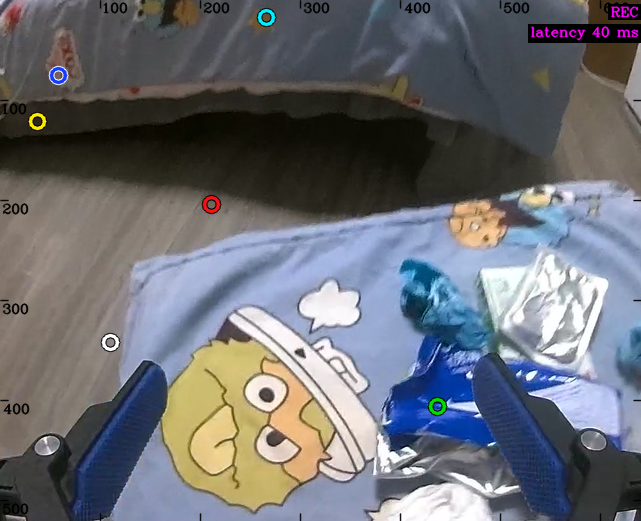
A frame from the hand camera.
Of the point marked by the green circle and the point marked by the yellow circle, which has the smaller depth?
The point marked by the green circle, I think.
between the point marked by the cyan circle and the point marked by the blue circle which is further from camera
It's the point marked by the blue circle.
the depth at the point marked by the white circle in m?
Close to 0.53 m.
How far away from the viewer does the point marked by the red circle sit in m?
It's 0.70 m away.
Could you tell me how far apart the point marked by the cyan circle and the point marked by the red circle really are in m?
They're about 0.36 m apart.
